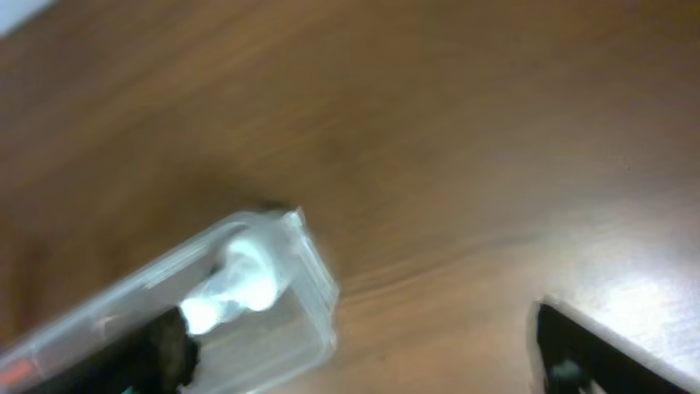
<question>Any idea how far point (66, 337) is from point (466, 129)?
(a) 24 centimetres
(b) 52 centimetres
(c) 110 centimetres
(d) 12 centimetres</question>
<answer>(b) 52 centimetres</answer>
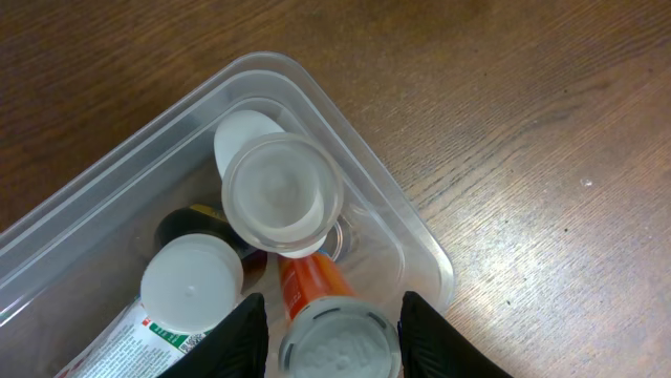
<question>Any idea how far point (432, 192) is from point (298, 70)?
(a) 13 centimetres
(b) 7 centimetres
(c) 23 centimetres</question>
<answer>(a) 13 centimetres</answer>
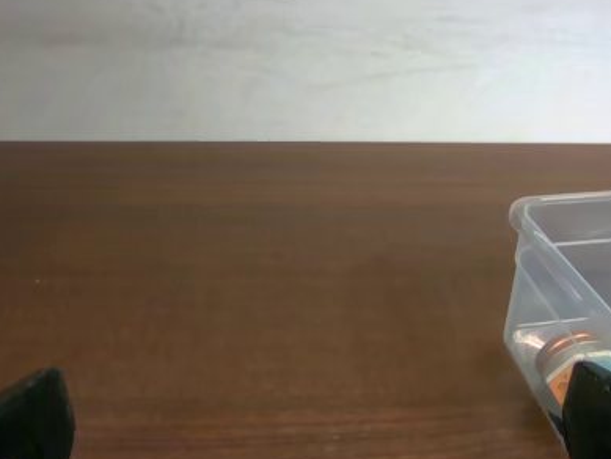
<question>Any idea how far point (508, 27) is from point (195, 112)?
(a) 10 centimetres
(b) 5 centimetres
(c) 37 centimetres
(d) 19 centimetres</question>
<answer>(c) 37 centimetres</answer>
